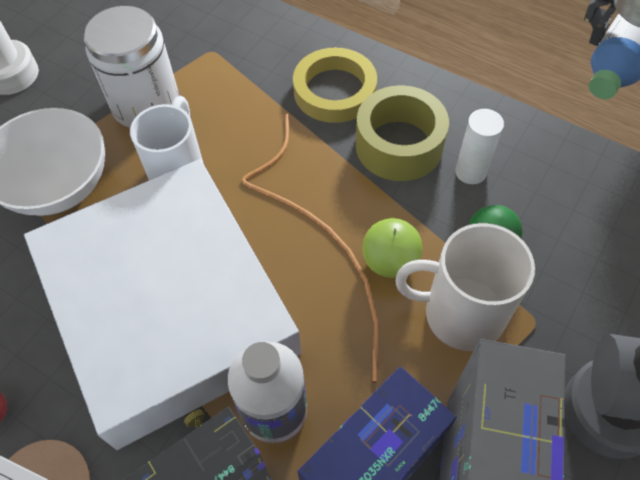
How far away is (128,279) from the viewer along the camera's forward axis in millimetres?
641

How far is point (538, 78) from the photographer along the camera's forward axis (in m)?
2.026

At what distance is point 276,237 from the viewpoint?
2.398 feet

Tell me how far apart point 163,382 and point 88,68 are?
1.595ft

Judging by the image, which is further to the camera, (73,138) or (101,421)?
(73,138)

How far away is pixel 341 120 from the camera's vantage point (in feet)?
2.671

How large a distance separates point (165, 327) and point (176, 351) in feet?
0.089

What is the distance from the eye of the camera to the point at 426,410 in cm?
54.9

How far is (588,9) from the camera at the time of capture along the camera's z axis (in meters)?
0.702

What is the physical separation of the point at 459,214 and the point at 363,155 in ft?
0.430

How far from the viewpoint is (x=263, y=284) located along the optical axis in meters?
0.636

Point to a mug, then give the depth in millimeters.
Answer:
(481, 276), 683 millimeters

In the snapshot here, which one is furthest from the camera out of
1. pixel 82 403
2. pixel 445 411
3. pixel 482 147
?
pixel 482 147

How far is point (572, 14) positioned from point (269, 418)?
2.055 meters

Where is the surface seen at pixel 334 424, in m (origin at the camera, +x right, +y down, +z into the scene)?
(0.014, 0.177, 0.625)

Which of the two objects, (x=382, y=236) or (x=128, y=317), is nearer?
(x=128, y=317)

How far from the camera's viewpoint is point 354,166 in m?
0.782

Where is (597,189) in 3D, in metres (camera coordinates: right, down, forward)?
(0.323, -0.059, 0.760)
